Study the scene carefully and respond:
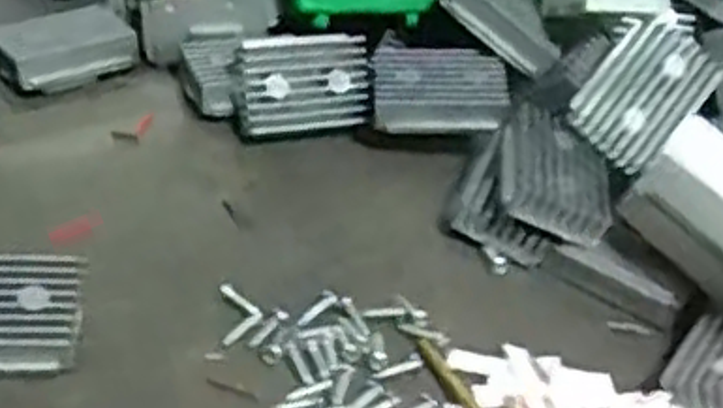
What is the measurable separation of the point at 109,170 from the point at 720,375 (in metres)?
0.200

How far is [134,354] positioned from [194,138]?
0.105 m

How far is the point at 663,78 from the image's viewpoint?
1.195ft

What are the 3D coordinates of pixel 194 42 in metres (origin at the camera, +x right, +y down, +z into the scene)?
(-0.061, -0.059, 0.407)

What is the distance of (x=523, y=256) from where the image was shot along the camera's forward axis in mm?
355

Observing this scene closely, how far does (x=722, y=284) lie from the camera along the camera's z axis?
0.343 metres

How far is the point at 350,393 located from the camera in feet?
1.002

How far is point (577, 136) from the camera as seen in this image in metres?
0.362

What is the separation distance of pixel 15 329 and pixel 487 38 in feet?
0.620

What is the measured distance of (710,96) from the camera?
373 mm

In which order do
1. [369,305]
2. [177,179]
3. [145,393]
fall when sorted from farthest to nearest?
[177,179] > [369,305] > [145,393]

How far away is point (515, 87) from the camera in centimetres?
39.8

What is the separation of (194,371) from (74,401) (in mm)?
33

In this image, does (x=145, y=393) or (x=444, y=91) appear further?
(x=444, y=91)

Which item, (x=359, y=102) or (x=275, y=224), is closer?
(x=275, y=224)

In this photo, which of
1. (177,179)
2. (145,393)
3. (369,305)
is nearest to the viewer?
(145,393)

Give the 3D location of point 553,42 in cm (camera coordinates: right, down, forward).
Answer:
(6.8, -5.7, 39.3)

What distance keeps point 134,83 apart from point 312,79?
0.069 meters

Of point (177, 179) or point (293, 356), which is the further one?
point (177, 179)

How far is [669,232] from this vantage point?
1.139ft

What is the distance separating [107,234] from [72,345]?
0.165 feet

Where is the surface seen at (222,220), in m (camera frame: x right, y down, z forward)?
(-0.045, 0.005, 0.356)

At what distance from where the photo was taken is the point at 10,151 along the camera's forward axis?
0.357 metres
